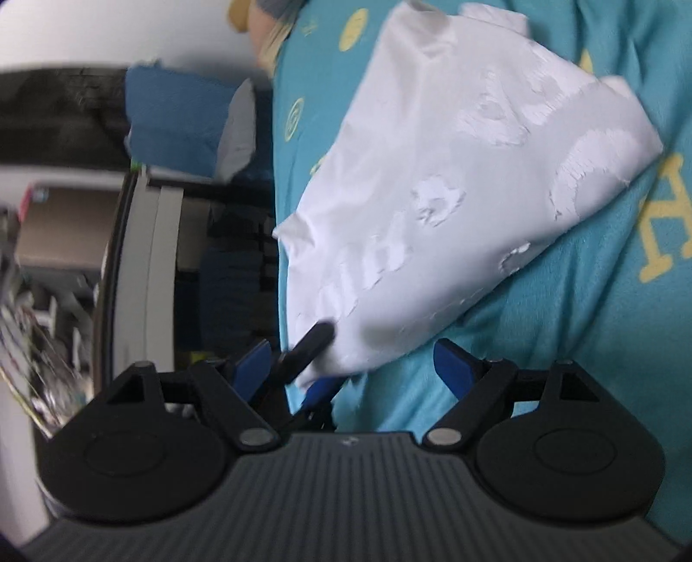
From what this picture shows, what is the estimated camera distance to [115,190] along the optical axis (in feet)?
5.416

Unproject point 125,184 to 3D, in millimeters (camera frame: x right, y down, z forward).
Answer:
(-664, -249, 754)

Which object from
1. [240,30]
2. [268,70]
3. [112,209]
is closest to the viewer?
[268,70]

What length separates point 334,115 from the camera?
36.6 cm

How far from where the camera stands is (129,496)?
3.3 cm

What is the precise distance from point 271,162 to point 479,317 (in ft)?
3.294

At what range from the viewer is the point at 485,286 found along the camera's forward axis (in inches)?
5.79

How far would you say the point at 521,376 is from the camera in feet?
0.280

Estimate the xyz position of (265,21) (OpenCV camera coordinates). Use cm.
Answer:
(-21.3, -62.1, 60.9)

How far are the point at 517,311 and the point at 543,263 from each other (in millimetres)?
27

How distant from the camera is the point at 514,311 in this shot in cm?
14.0

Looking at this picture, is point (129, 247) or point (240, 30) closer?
point (129, 247)

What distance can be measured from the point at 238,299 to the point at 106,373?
0.677 metres

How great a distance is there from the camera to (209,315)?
3.676ft

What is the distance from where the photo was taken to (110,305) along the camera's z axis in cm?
63.3

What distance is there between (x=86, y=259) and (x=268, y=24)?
167.1 centimetres

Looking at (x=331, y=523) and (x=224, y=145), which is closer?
(x=331, y=523)

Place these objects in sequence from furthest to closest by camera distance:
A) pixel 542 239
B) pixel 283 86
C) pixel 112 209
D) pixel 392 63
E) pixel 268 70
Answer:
pixel 112 209
pixel 268 70
pixel 283 86
pixel 392 63
pixel 542 239

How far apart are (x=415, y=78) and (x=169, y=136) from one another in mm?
1434

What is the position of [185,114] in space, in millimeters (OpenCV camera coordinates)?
(-689, -647, 1106)

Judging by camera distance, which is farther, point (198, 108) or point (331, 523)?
point (198, 108)

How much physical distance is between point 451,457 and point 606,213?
0.383 feet

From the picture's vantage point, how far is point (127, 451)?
43 mm
